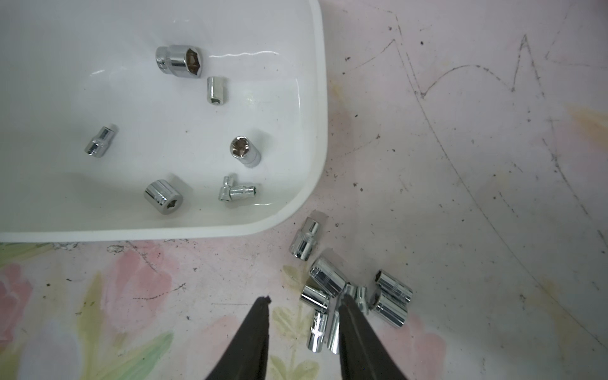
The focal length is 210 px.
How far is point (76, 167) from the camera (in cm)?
19.3
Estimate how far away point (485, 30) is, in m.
0.186
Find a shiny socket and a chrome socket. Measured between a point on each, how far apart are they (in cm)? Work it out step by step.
Shiny socket: pixel (243, 151), depth ≈ 16.7 cm
Chrome socket: pixel (165, 198), depth ≈ 16.9 cm
Difference in the image plane ≈ 7.2 cm
Depth difference = 16.9 − 16.7 = 0.2 cm
Distance = √(difference in the image plane² + depth difference²) = √(7.2² + 0.2²) = 7.2 cm
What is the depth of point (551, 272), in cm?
15.7
